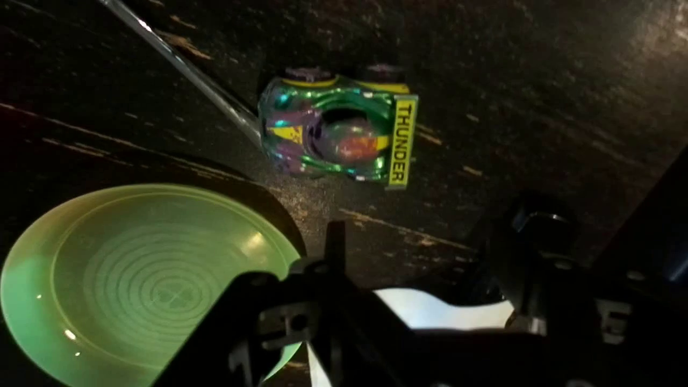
(1) I need the 3D location of the toy car in the camera's coordinate frame (x right, y down, z forward). What is it in centimeters?
Solution: (-0.4, -3.8, 19.6)
